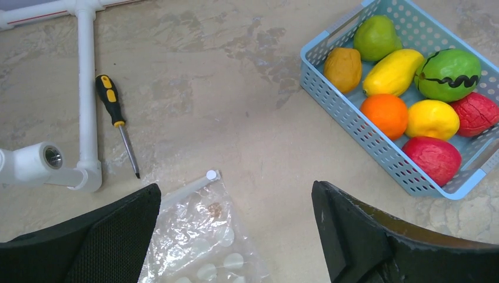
<question>Say whether the arm needs to shift left or right to align with the yellow-and-black screwdriver.</question>
<answer>left</answer>
<question>How far left/right must the TCP travel to sit in line with the green pear, in centimetres?</question>
<answer>right 21.3 centimeters</answer>
<question>How far ahead of the fingertips, in the direction they point, is the yellow-and-black screwdriver, in centimetres?</question>
<answer>24.1 centimeters</answer>
<question>What forward advance puts the fingertips level with the green pear, in centimetres?</question>
<answer>32.6 centimeters</answer>
